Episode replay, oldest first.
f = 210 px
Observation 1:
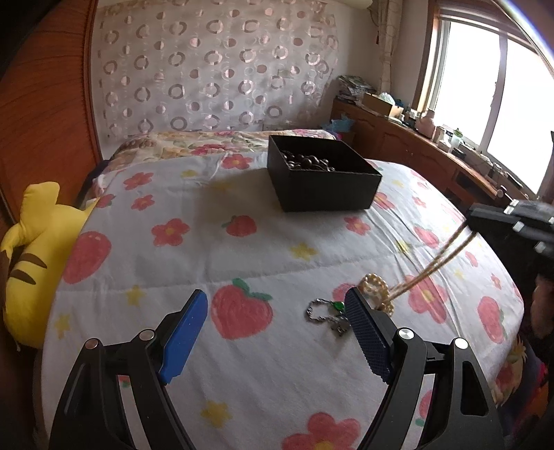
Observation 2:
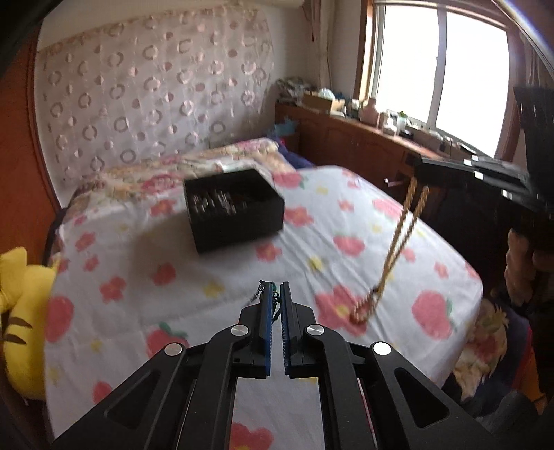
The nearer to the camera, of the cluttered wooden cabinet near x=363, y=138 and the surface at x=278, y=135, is the cluttered wooden cabinet near x=363, y=138.
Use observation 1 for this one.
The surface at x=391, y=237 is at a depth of 244 millimeters.
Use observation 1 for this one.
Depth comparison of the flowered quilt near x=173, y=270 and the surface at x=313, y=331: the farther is the flowered quilt near x=173, y=270.
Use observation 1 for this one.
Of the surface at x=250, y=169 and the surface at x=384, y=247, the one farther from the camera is the surface at x=250, y=169.
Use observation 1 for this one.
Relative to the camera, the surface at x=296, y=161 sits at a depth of 314 millimeters.
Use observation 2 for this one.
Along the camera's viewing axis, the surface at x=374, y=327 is 204 millimeters out.
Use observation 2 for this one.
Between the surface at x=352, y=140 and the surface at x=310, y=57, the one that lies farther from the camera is the surface at x=310, y=57.
